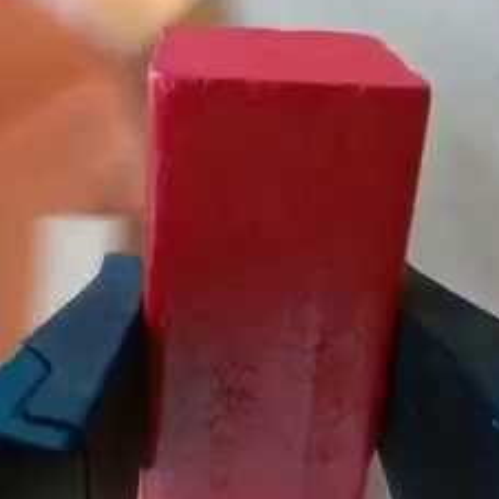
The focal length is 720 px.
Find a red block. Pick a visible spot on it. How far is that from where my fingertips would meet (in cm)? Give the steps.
Where the fingertips would meet: pixel (247, 291), depth ≈ 11.0 cm
Red block: pixel (279, 268), depth ≈ 7.7 cm
Ahead = object depth − fingertip depth = 7.7 − 11.0 = -3.3 cm
Right of the fingertips ≈ 0.0 cm
Down from the fingertips ≈ -0.8 cm
Total distance = √(ahead² + right² + down²) = √((-3.3)² + 0.0² + (-0.8)²) = 3.4 cm
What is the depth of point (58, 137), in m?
0.270
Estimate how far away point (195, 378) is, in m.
0.082
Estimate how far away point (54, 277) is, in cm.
23.7
